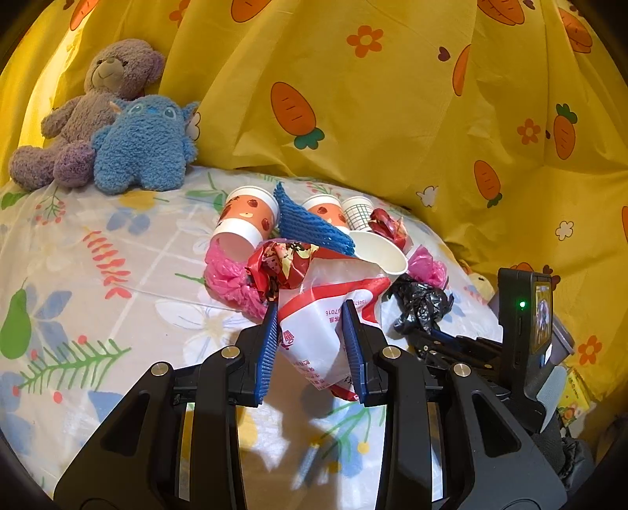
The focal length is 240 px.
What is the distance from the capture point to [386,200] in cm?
53.9

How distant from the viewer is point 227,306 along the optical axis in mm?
209

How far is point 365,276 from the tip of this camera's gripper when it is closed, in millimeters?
37

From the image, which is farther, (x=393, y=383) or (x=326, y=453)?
(x=326, y=453)

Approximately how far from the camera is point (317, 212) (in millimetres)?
304

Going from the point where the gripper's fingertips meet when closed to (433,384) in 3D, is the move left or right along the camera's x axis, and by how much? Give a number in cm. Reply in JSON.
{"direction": "right", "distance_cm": 4.1}

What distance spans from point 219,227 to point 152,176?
19.2 cm

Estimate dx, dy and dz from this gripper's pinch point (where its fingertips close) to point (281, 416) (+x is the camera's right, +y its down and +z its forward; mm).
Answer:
(-21, 86, 11)

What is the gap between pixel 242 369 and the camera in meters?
0.07

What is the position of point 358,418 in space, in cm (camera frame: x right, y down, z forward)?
(3.8, 13.5, 15.4)

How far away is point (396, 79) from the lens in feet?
1.15

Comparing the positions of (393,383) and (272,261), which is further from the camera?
(272,261)

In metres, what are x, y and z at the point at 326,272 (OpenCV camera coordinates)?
(0.008, 0.012, 0.120)

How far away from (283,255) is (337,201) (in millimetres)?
232

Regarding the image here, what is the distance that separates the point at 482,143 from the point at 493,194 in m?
0.16

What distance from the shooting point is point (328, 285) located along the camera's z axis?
11.5cm

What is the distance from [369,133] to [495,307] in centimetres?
43.0

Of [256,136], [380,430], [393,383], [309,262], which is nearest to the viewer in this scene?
[393,383]

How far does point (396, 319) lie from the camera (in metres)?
0.27

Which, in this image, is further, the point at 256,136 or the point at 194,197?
the point at 256,136

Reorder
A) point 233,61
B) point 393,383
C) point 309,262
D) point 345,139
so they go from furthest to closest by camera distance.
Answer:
point 345,139 → point 233,61 → point 309,262 → point 393,383

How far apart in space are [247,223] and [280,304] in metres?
0.14

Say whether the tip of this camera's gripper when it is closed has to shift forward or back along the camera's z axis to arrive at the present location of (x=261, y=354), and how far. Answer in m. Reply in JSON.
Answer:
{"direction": "back", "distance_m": 0.052}

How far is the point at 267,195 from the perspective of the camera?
0.28 metres

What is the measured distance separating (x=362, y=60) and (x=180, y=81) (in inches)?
14.30

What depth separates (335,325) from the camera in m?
0.11

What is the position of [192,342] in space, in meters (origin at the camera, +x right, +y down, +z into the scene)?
(-0.096, 0.075, 0.166)
